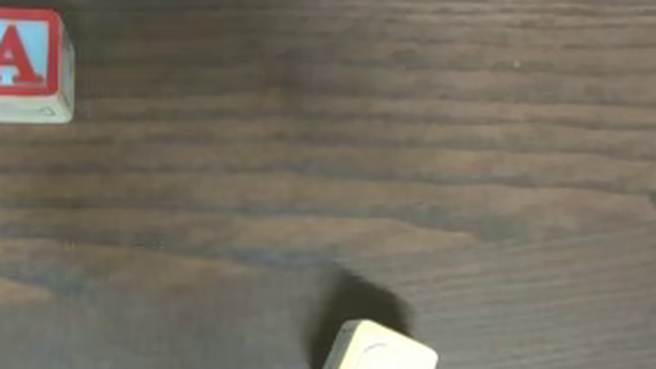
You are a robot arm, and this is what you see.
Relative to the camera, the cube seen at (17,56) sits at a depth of 25.2 centimeters.
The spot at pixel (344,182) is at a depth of 29.4 centimeters.
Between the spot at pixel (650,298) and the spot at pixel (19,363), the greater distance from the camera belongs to the spot at pixel (650,298).
